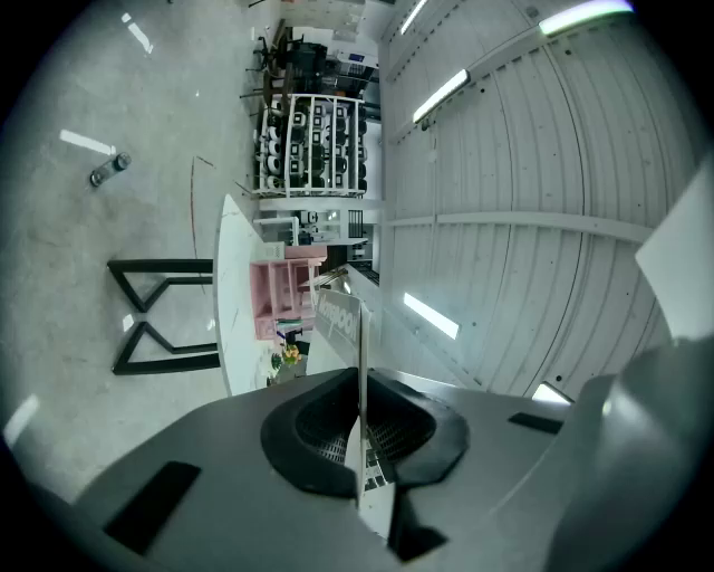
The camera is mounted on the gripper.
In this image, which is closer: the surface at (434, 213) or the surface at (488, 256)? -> The closer one is the surface at (488, 256).
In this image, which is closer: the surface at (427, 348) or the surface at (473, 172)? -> The closer one is the surface at (473, 172).
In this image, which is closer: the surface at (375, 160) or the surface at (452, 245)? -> The closer one is the surface at (452, 245).
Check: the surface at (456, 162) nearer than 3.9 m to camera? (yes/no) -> yes
